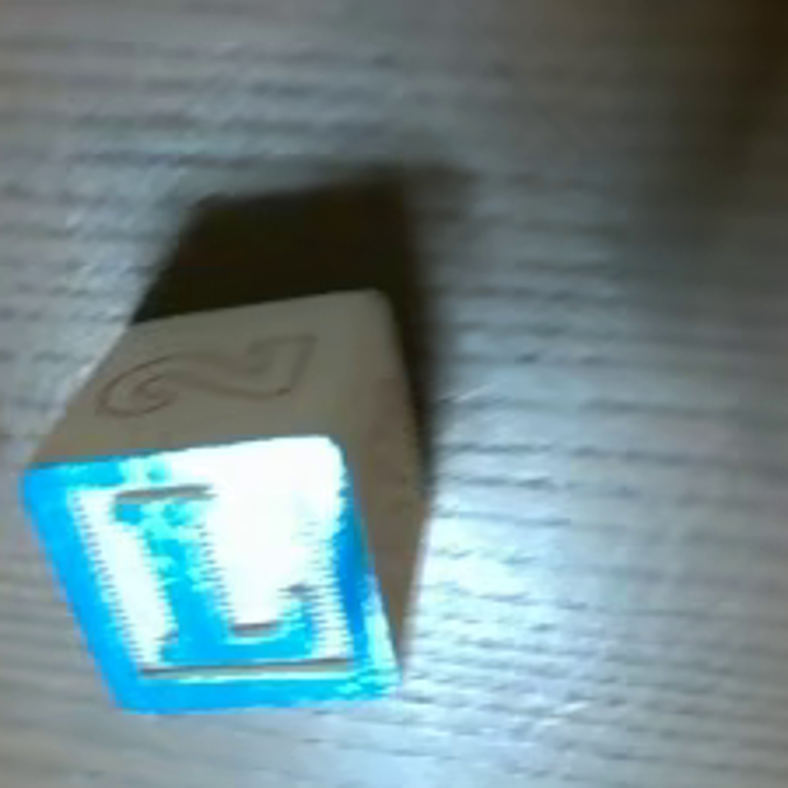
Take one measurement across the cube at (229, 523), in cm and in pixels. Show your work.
True size ≈ 4.0 cm
Edge pixels: (202, 316), (253, 701)
Size in pixels = √((253 − 202)² + (701 − 316)²) = 388 px
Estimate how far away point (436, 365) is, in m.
0.12
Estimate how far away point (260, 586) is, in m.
0.10
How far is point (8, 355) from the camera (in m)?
0.13
